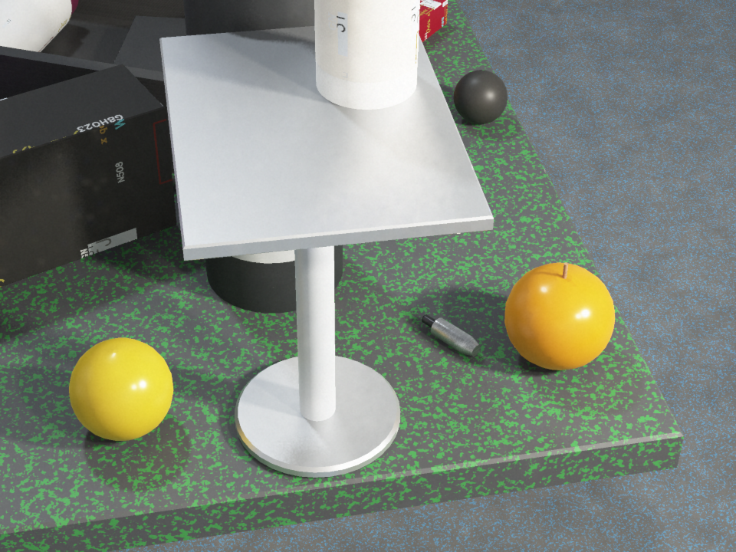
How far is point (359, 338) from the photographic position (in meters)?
0.83

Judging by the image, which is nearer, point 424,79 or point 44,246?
point 424,79

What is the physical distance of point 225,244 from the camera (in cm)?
57.7

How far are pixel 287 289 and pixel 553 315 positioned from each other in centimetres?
16.8

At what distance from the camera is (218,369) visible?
31.90 inches

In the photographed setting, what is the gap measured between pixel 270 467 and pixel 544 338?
0.563 feet

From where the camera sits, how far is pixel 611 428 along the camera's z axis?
775mm

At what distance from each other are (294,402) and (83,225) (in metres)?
0.20

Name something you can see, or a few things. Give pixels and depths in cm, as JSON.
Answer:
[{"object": "plug", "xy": [452, 336], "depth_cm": 81.9}]

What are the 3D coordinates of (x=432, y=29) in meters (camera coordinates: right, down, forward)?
(0.052, -0.201, 1.116)

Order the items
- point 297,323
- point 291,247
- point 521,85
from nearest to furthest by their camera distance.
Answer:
1. point 291,247
2. point 297,323
3. point 521,85

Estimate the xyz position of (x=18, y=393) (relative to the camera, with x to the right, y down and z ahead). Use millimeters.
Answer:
(-203, 68, 793)

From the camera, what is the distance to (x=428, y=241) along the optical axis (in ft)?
2.98

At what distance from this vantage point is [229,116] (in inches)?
25.67

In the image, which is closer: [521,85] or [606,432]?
[606,432]

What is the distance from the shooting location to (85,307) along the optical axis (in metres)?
0.85

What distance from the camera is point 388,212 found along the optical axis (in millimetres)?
594

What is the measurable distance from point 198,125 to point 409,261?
0.27 metres
